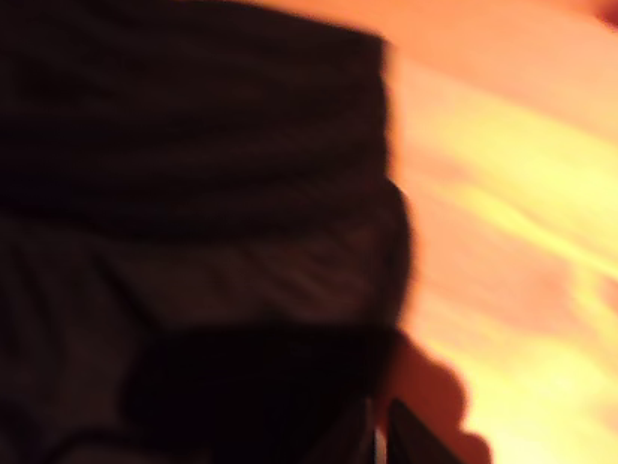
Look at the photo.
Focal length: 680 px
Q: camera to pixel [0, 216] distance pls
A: 0.248 metres
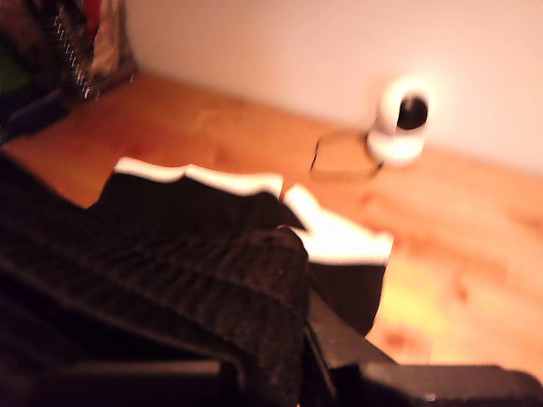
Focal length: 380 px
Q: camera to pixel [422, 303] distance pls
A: 0.444 metres
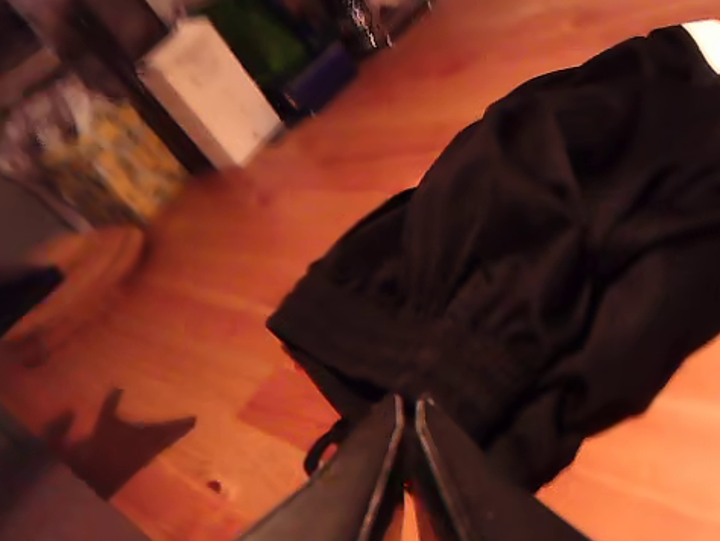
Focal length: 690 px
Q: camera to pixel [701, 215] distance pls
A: 0.345 metres
